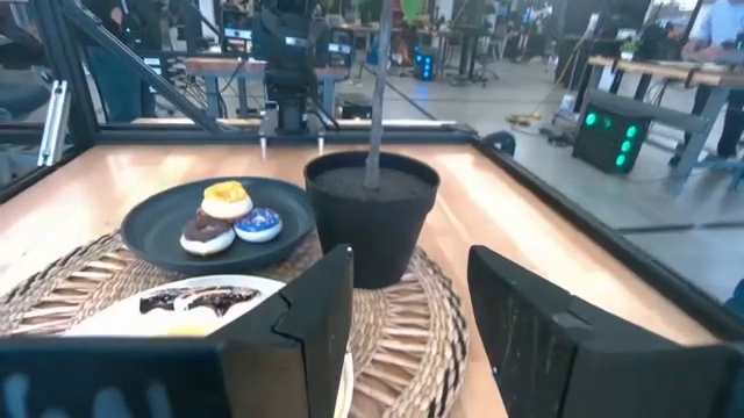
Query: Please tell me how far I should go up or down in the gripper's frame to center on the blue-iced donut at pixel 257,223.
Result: 3.9 in down.
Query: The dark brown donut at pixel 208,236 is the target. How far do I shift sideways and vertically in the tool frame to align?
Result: 6.6 in to the left, 3.9 in down.
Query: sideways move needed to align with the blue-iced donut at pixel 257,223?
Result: 5.1 in to the left.
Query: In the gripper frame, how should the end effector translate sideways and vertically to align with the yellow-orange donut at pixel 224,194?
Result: 6.4 in to the left, 2.7 in down.
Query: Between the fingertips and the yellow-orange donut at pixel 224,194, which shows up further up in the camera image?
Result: The yellow-orange donut at pixel 224,194.
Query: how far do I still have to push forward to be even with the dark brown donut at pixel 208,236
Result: 9.3 in.
